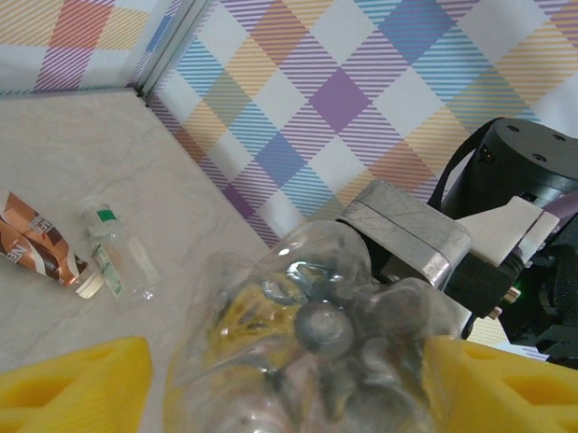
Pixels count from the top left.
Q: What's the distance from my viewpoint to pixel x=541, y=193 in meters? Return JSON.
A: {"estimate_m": 0.168}
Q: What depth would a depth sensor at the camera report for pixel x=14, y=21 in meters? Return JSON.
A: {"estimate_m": 0.495}
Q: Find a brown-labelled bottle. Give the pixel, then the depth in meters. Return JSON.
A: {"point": [26, 244], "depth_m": 0.404}
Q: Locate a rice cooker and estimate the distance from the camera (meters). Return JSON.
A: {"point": null, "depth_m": null}
